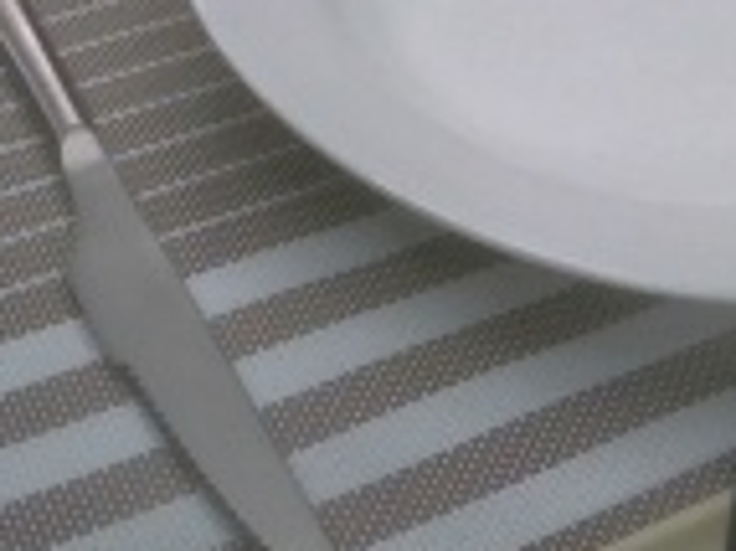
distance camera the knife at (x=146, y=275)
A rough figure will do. Approx. 22 centimetres.
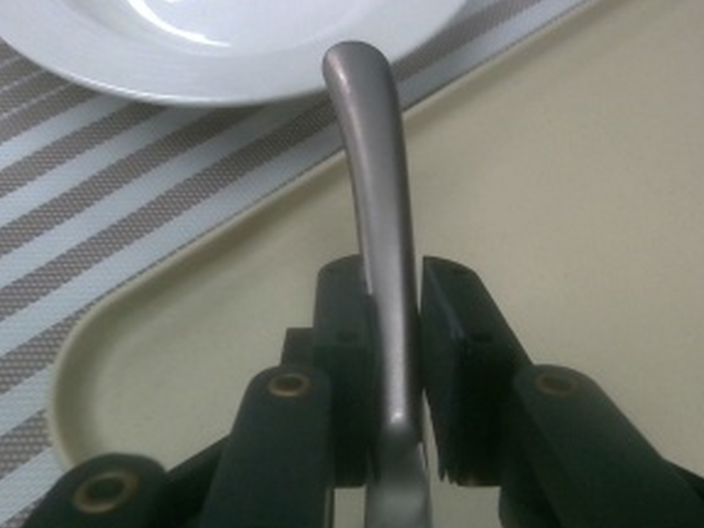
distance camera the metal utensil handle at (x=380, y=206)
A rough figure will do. Approx. 10 centimetres.
